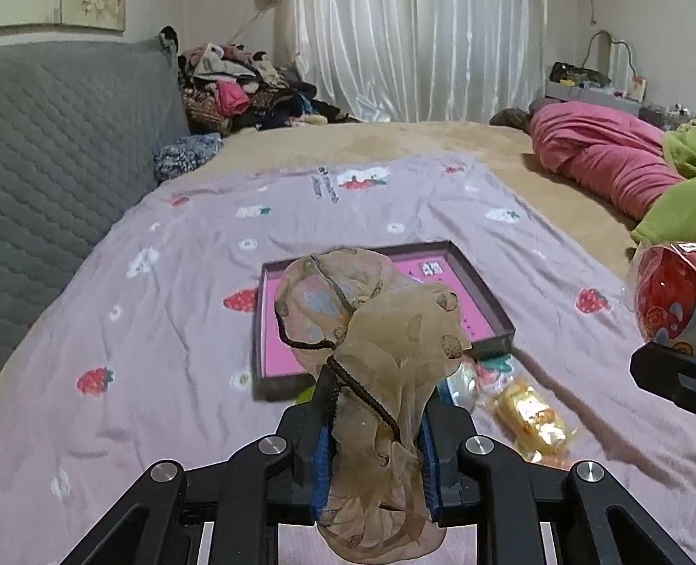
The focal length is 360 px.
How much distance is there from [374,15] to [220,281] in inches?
97.66

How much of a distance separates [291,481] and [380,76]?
276.9 cm

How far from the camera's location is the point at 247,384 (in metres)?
0.403

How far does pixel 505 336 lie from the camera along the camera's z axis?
1.315 feet

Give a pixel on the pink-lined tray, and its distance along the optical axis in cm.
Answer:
[494, 318], 45.1 cm

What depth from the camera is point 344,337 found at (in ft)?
0.351

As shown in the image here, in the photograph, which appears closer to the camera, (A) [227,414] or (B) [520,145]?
(A) [227,414]

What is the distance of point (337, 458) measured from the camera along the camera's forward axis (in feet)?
0.307

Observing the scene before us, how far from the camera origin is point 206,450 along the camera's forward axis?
32.0 cm

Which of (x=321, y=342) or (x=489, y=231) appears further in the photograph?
(x=489, y=231)

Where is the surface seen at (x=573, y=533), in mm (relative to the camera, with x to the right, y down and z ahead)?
(45, 53, 51)

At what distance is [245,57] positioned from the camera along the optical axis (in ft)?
5.974

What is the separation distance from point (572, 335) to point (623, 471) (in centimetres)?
20.8

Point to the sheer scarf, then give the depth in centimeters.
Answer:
(367, 326), 10.2 centimeters

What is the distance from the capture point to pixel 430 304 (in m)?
0.111

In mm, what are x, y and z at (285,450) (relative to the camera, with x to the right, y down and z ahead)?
(-15, 40, 80)

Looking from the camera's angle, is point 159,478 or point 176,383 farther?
point 176,383

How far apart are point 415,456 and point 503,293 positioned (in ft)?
1.518

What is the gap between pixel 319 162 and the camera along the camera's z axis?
1099 millimetres
